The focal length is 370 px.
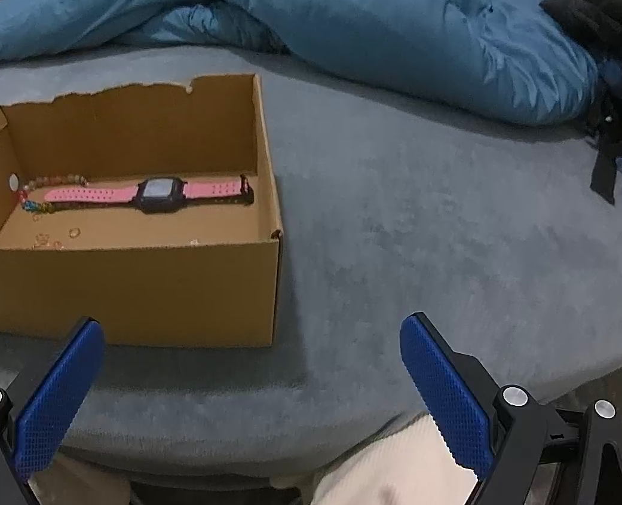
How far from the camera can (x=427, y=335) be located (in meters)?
0.103

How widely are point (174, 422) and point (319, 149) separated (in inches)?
12.84

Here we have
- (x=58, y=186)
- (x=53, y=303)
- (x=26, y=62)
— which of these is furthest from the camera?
(x=26, y=62)

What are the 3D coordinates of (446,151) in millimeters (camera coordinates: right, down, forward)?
(177, -124, 439)

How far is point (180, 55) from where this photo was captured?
605 mm

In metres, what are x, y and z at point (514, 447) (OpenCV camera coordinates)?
(0.043, 0.040, 0.059)

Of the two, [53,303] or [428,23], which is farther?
[428,23]

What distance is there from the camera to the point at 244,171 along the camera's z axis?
14.67 inches

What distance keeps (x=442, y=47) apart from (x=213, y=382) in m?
0.460

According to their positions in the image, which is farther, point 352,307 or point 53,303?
point 352,307

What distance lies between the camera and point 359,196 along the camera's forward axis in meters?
0.369

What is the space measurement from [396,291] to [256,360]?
0.124 metres

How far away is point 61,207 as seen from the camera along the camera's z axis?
12.36 inches

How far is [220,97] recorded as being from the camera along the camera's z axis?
1.033 feet

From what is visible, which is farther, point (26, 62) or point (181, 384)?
point (26, 62)

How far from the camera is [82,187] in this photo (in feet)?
1.122

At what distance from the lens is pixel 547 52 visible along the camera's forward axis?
481mm

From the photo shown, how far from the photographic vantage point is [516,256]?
33.2cm

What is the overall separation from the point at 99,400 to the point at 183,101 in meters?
0.270

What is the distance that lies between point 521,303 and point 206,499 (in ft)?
2.076

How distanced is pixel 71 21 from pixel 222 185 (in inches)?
23.76

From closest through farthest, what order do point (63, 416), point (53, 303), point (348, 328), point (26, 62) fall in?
point (63, 416) → point (53, 303) → point (348, 328) → point (26, 62)

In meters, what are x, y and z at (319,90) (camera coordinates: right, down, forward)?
(0.018, -0.243, 0.521)
